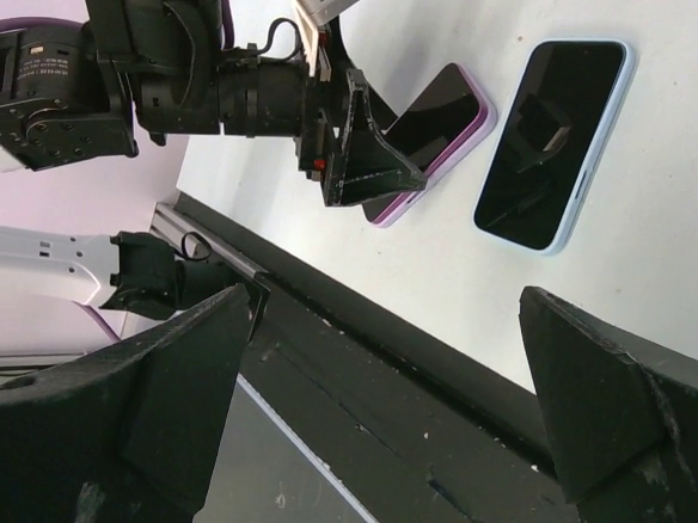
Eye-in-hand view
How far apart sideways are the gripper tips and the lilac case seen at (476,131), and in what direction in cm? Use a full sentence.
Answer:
The arm's lateral step to align the jaws with the lilac case seen at (476,131) is 7.1 cm to the right.
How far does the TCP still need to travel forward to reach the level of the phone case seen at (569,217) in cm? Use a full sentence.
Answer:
Along the tool axis, the phone case seen at (569,217) sits beyond the tool tip by 12.2 cm.
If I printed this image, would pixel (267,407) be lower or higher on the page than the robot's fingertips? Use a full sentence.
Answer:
In the image, pixel (267,407) appears lower than the robot's fingertips.
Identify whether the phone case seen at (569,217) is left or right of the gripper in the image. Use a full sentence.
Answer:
Horizontally, the phone case seen at (569,217) is offset from the gripper to the right.
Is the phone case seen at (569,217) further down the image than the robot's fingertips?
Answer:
No.
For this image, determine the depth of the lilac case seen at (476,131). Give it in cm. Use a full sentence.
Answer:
From where the picture was taken, the lilac case seen at (476,131) is about 36.7 cm away.
